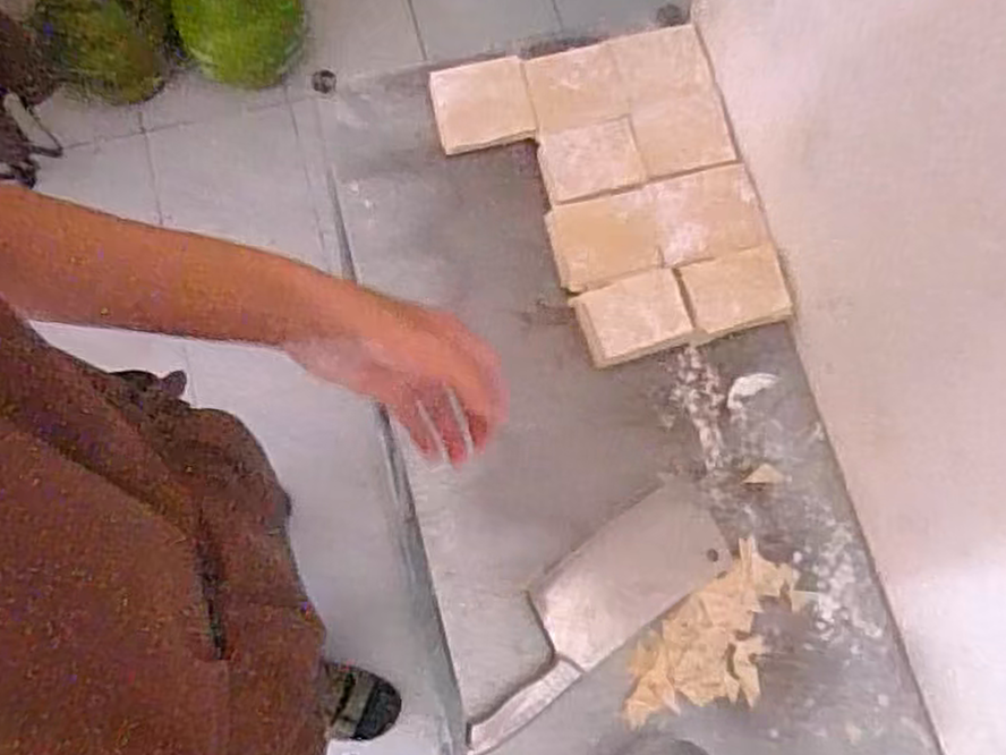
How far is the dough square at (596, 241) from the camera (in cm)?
79.0
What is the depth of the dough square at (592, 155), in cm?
79.6
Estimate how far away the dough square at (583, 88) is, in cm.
80.2
